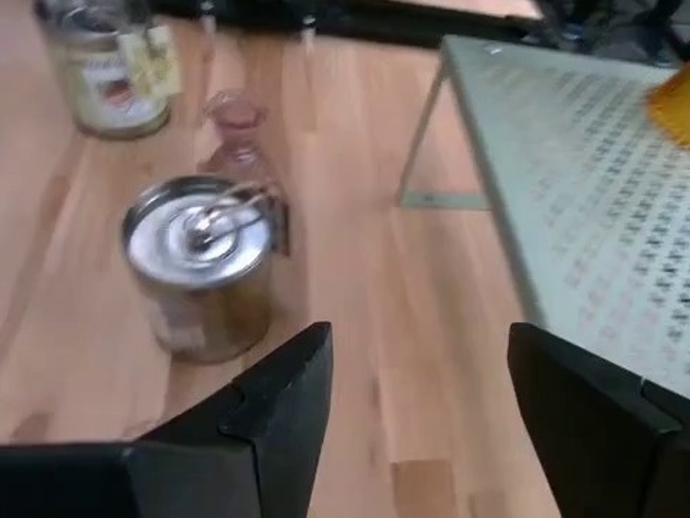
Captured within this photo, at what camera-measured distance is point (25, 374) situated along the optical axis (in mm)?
285

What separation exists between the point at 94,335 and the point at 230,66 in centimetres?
30.8

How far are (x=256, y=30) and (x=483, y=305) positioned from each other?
0.400 metres

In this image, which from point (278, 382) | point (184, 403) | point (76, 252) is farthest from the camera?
point (76, 252)

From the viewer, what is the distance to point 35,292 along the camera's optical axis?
0.315 m

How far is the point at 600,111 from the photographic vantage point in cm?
26.6

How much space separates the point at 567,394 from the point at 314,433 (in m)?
0.046

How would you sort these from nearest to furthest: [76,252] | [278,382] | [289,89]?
[278,382]
[76,252]
[289,89]

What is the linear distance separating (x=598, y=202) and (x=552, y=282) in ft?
0.211

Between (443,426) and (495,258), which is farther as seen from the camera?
(495,258)

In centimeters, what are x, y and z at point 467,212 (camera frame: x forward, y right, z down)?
(41.3, 11.1, -4.2)

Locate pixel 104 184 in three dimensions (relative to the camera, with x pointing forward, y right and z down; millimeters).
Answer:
(375, -185, -57)

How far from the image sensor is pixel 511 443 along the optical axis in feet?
0.965

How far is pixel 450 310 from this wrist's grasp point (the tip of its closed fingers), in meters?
0.250

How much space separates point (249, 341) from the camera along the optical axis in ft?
0.993

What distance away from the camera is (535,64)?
287 mm

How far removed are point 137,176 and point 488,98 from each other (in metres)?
0.278

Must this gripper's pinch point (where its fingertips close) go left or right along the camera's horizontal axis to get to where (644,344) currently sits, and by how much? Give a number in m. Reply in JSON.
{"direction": "right", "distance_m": 0.096}

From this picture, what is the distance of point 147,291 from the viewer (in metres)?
0.245

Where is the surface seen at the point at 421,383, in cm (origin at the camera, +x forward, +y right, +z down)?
(31.2, 5.3, 8.4)

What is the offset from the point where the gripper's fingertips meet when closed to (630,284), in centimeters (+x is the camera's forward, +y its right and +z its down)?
(7.9, 10.1, -0.8)

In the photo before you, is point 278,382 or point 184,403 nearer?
point 278,382

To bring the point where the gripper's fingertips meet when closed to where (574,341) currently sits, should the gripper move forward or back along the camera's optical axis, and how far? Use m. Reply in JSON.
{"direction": "forward", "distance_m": 0.059}

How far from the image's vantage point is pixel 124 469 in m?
0.035

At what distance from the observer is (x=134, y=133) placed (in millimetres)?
403

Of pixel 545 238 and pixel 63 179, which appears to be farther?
pixel 63 179

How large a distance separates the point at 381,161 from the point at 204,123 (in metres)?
0.164
